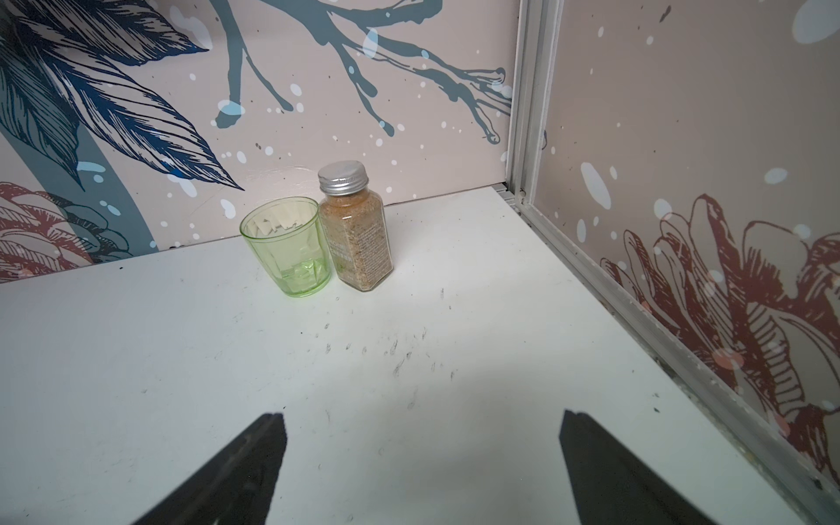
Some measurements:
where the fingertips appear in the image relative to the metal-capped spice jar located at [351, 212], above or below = below
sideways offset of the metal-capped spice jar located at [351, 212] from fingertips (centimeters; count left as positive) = 6.4
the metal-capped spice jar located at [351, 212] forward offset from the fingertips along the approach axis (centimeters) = 18.8
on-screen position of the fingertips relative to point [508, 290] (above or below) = below
